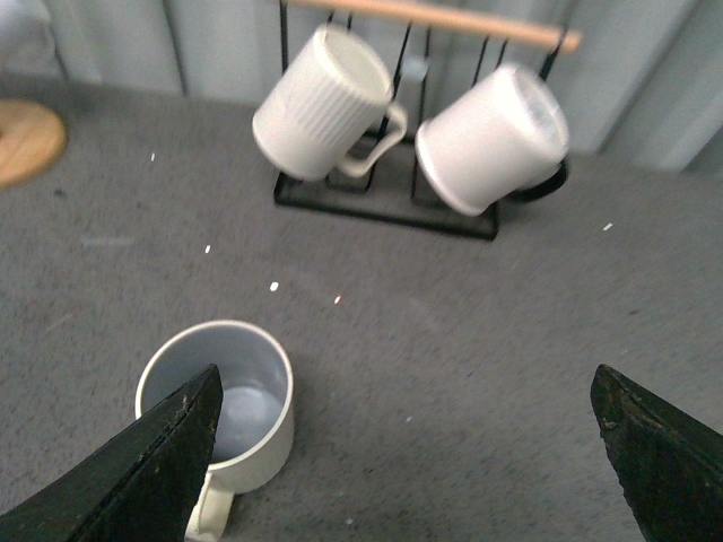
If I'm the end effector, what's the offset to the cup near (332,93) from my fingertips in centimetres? left by 3.1 cm / up by 2.2 cm / forward by 27.6 cm
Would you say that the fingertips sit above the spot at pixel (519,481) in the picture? yes
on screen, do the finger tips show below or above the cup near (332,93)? below
